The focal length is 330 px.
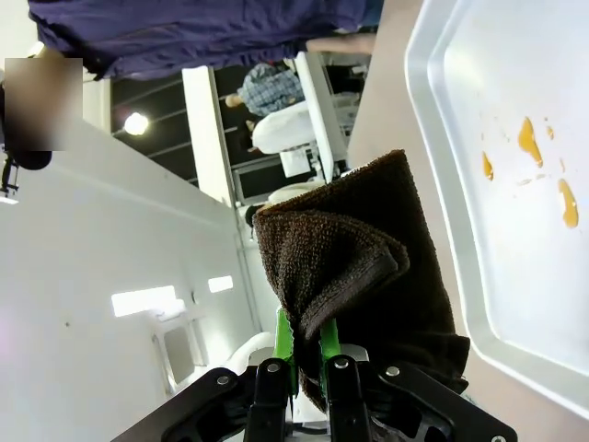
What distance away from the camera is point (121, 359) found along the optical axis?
215.5 cm

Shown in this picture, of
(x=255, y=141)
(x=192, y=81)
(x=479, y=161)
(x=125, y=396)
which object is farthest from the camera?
(x=192, y=81)

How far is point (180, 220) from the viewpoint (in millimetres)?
3842

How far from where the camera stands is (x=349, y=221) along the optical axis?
0.12 m

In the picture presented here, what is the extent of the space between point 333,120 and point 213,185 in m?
3.71

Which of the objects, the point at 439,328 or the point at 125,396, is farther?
the point at 125,396

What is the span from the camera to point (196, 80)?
519.0cm

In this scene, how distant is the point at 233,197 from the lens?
551.3 centimetres

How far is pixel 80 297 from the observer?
193.6 centimetres

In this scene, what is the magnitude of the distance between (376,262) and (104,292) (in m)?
2.62

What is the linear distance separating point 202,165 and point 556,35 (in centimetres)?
549.4

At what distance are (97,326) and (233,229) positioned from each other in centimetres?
364.2

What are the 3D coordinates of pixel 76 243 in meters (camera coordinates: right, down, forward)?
(-1.574, 0.107, 2.030)

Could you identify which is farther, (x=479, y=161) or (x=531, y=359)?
(x=479, y=161)

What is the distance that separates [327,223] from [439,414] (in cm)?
7.1

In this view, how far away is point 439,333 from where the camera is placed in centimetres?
12.9

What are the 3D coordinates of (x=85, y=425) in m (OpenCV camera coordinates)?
(-1.342, 1.246, 1.545)

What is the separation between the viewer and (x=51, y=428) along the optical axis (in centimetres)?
127.6

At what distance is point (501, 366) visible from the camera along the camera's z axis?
10.43 inches

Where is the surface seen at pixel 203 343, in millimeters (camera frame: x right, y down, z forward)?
(-1062, 1297, 3551)

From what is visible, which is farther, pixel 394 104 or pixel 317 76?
pixel 317 76

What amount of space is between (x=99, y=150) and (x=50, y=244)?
108.9cm

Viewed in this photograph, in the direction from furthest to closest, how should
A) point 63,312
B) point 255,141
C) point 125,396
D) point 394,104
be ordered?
1. point 255,141
2. point 125,396
3. point 63,312
4. point 394,104
